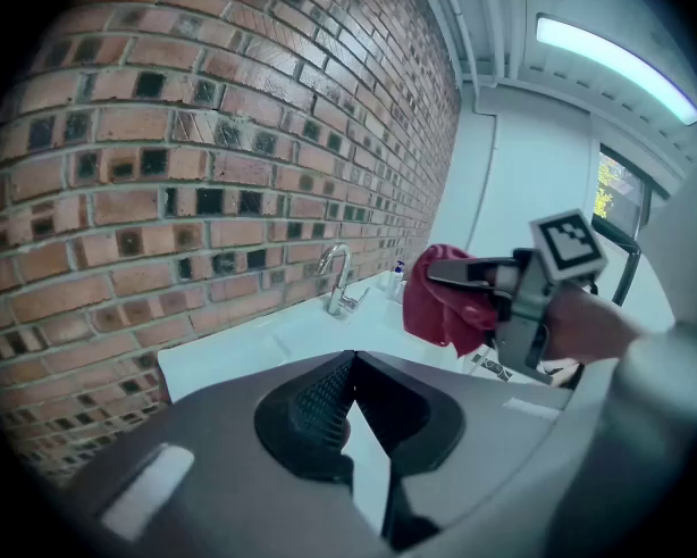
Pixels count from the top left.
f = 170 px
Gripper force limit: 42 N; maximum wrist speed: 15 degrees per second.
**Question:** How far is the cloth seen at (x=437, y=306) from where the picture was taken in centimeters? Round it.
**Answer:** The cloth seen at (x=437, y=306) sits about 19 cm away.

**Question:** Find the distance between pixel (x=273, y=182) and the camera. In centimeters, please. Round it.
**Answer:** Roughly 30 cm.

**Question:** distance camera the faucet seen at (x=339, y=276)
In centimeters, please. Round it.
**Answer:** Approximately 53 cm.

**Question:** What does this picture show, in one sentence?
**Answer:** A fisheye view from a gripper shows a white sink with a metal faucet against a brick wall, while another hand-held gripper on the right holds a dark red cloth.

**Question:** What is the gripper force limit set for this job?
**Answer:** The gripper force limit is 42 N.

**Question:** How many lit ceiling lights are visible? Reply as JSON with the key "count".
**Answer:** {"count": 1}

